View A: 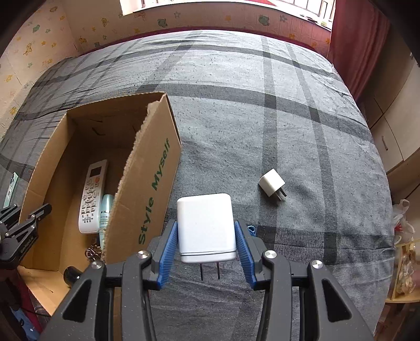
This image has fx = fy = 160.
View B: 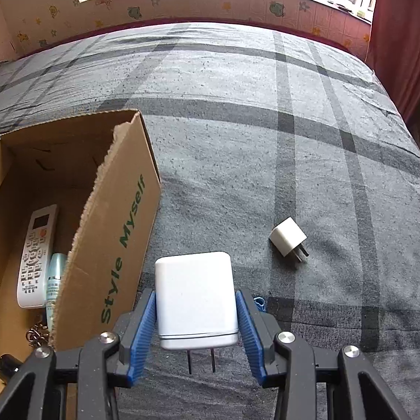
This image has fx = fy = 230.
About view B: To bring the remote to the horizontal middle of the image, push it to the right.
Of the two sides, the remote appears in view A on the left.
